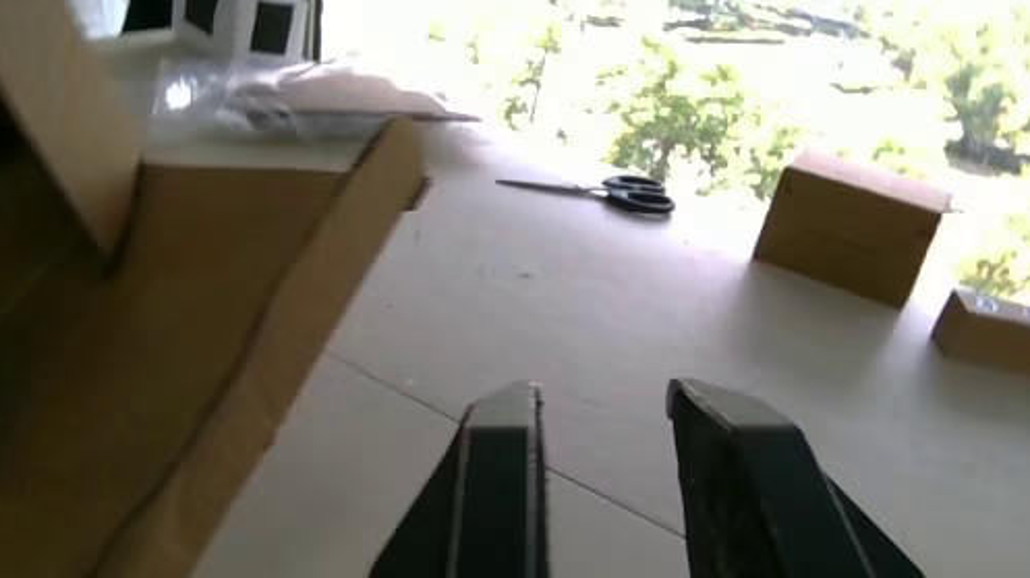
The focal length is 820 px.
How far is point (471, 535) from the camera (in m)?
0.068
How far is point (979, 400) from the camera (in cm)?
42.0
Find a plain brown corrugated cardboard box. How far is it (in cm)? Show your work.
Position in the image: (852, 226)
Opposite edges: (773, 197), (927, 252)
Size in the image = sqrt((927 - 773)**2 + (252 - 197)**2) = 164 px
Real size ~ 9.8 cm
Depth = focal length * real size / size in the image = 820 * 9.8 / 164 = 49.0 cm
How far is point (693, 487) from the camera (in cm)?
8.8
